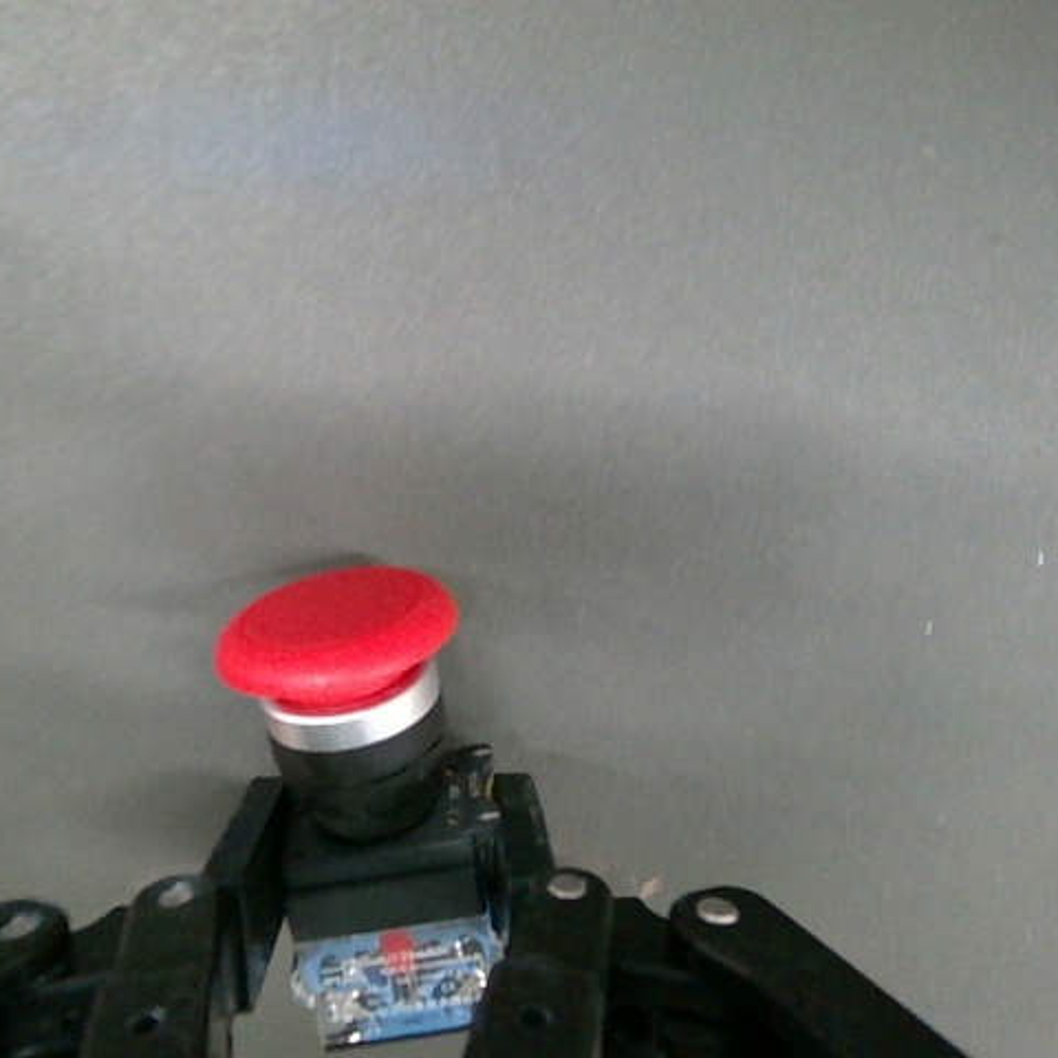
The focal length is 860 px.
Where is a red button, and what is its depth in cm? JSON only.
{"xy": [325, 644], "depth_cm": 12.9}
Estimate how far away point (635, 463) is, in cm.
15.5
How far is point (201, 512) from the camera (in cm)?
15.3
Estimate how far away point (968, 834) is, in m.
0.183
